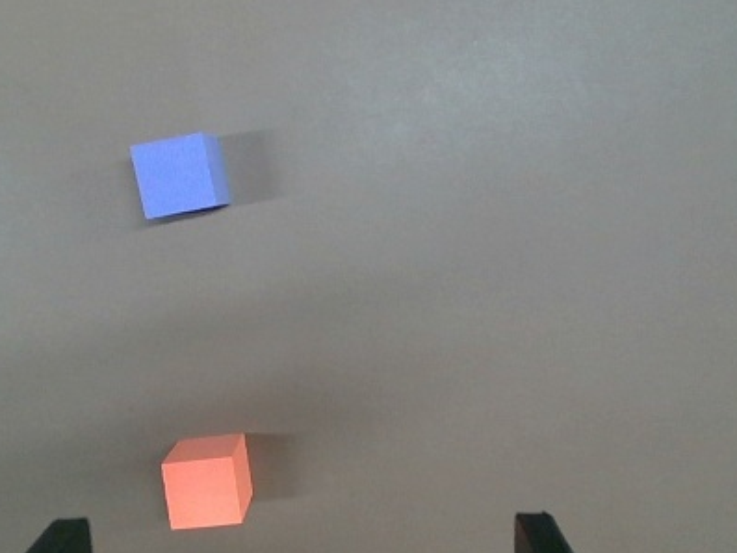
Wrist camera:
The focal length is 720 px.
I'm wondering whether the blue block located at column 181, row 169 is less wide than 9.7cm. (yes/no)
yes
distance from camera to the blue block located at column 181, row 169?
58cm
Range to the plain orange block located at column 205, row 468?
61cm
